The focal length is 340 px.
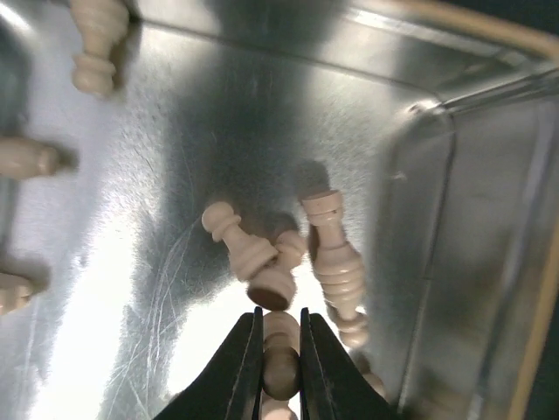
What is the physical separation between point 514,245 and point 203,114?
10.9 cm

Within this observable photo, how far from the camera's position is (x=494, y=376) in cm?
10.3

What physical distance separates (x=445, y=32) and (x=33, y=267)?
14.4 cm

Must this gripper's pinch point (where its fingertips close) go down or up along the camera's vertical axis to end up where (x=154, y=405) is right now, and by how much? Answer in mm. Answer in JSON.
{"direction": "down", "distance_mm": 40}

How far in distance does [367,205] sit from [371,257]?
0.070 feet

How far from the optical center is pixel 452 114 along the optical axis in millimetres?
136

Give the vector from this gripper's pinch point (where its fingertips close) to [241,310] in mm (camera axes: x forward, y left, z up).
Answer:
(34, 15, -4)

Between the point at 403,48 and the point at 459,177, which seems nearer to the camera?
the point at 403,48

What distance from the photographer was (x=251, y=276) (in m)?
0.111

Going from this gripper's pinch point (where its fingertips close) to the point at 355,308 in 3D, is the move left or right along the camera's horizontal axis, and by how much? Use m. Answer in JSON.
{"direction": "right", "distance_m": 0.027}

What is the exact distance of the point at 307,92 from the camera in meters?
0.125

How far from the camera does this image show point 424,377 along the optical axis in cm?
14.3

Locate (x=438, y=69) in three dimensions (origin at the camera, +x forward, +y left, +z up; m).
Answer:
(0.108, -0.050, 0.045)

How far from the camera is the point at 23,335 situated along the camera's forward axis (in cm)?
11.8

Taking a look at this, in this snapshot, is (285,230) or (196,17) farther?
(285,230)

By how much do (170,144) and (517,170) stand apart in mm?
114

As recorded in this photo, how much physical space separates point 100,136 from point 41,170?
0.021 meters

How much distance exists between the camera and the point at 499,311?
10.6cm

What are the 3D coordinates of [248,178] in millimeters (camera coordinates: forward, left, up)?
(125, 12, 12)

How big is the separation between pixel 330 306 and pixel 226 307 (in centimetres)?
4.1

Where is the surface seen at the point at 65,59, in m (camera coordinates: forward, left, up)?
(0.111, 0.070, 0.050)

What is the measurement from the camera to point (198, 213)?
0.405 ft

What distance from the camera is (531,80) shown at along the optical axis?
0.306 ft

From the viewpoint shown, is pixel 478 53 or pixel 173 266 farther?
pixel 173 266

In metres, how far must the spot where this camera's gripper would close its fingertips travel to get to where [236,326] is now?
0.021
